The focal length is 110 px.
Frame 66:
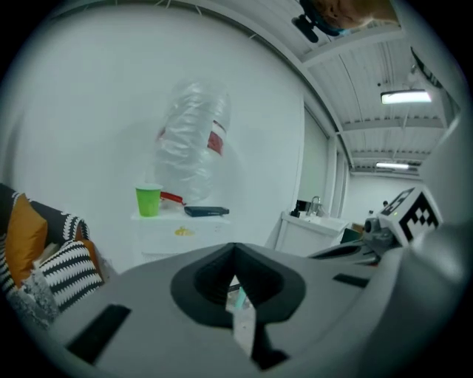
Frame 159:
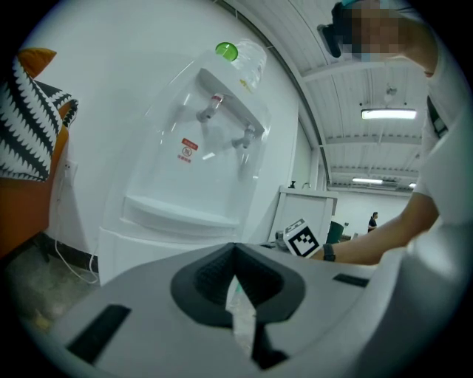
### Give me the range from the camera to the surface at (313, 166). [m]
I'd say 2.595 m.

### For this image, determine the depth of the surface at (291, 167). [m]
Maybe 1.239 m.

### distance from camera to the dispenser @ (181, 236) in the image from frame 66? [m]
0.279 m, roughly.

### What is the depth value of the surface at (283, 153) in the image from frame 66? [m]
Maybe 0.951 m.

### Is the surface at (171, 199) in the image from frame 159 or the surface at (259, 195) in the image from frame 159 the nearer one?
The surface at (171, 199) in the image from frame 159, I think.

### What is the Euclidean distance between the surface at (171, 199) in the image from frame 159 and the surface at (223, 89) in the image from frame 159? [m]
It's about 0.272 m.

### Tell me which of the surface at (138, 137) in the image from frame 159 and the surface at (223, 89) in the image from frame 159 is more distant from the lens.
the surface at (223, 89) in the image from frame 159

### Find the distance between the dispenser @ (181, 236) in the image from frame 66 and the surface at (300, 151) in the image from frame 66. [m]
Around 1.317 m.

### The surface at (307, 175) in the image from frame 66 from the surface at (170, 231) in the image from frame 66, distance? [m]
Best guess: 1.801 m.

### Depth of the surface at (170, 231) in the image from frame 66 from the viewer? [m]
I'd say 0.262 m.

